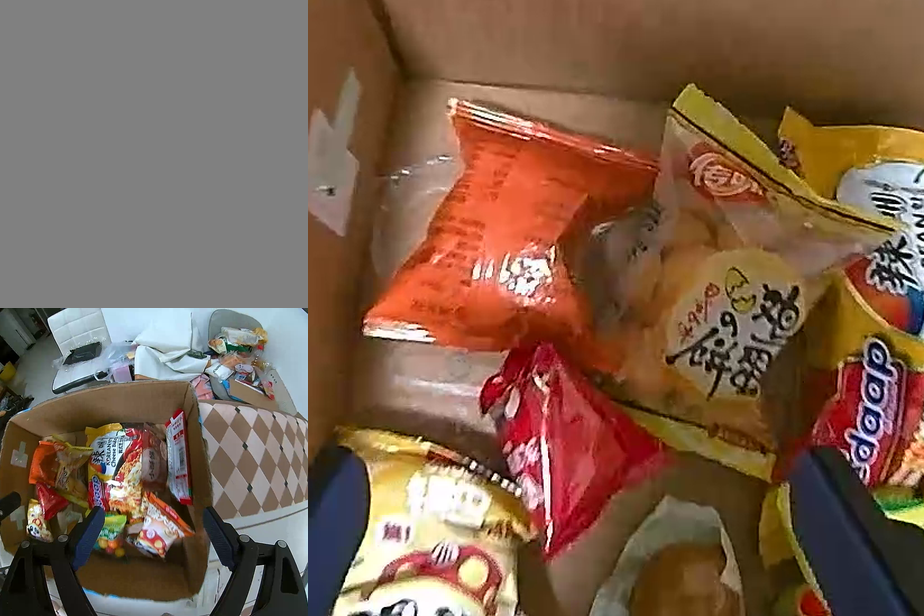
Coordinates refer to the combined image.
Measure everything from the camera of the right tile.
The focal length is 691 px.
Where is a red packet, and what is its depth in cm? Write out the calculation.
Position in the image: (572, 443)
Endpoints: (495, 374), (608, 506)
Span in pixels = sqrt((608 - 495)**2 + (506 - 374)**2) = 174 px
True span ~ 5.8 cm
Depth = focal length * true span / span in pixels = 691 * 5.8 / 174 = 23.0 cm
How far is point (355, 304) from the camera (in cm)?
25.1
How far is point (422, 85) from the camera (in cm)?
27.7
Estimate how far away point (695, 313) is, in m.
0.221
